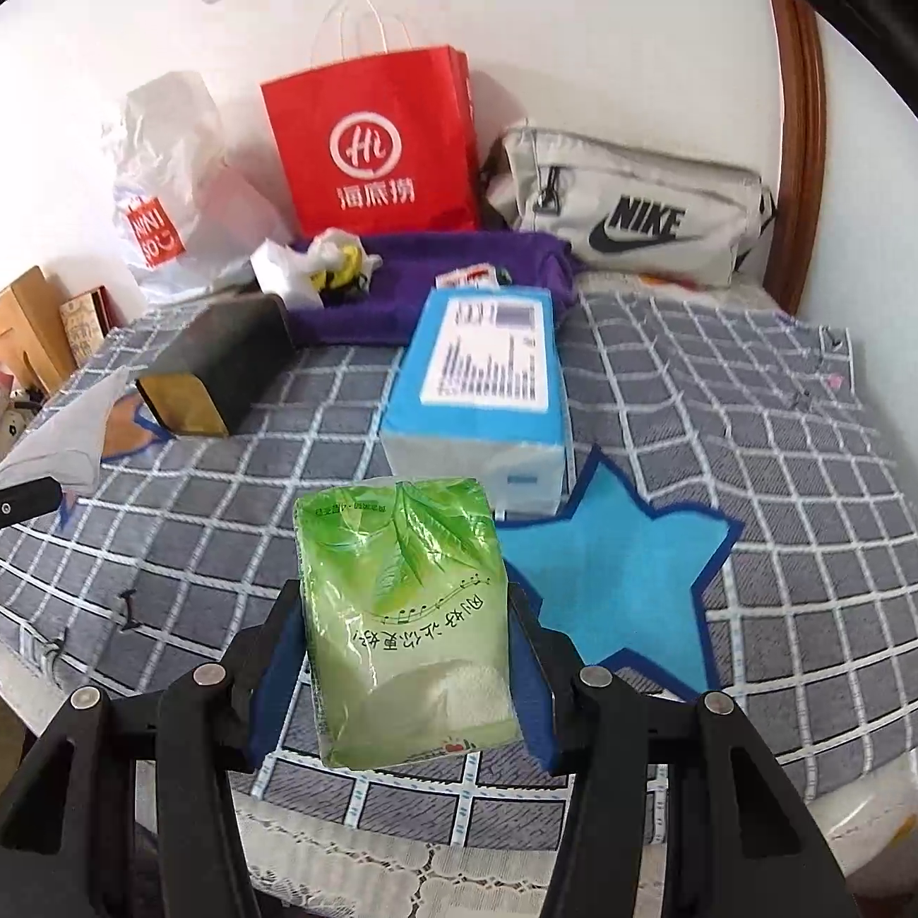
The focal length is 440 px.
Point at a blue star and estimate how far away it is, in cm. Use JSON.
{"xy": [615, 572], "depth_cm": 19.2}
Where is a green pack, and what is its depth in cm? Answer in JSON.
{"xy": [403, 581], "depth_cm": 10.5}
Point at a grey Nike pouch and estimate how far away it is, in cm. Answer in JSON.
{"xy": [642, 212], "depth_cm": 35.8}
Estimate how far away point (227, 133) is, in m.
0.466
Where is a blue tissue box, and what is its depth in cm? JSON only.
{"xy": [474, 406], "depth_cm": 20.6}
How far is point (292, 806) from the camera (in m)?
0.142
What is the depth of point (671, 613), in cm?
17.0
